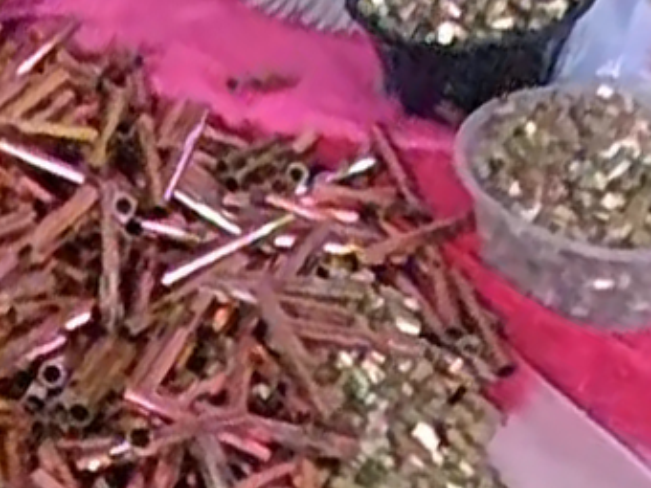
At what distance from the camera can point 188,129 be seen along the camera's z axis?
84.5cm

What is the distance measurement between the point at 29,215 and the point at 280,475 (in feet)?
0.730

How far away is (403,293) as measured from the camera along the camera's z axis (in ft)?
2.607

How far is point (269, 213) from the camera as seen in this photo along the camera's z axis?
81.7 centimetres

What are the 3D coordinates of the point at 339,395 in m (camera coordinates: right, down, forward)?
(0.007, 0.078, 0.717)

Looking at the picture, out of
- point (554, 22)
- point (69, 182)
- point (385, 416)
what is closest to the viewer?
point (385, 416)

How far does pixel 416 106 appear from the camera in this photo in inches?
39.09

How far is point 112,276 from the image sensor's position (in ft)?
2.523

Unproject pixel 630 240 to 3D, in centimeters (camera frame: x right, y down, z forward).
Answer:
(16.1, -0.2, 74.7)

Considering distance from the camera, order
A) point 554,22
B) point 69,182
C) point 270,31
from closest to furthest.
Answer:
point 69,182 → point 554,22 → point 270,31

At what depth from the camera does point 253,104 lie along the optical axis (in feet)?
3.096

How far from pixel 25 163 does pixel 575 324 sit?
31.9cm

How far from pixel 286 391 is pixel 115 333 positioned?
100 mm

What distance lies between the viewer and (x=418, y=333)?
30.04 inches

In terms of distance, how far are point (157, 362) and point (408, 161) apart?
275 mm

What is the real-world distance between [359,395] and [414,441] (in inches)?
1.61

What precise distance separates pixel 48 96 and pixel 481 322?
0.282m

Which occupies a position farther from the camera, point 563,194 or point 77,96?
point 77,96

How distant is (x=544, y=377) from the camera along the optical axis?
749 mm

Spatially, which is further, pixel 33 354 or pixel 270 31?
pixel 270 31

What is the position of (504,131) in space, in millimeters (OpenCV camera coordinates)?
(102, -65, 806)

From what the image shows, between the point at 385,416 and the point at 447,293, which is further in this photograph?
the point at 447,293

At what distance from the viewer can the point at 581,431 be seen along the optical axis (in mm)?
716
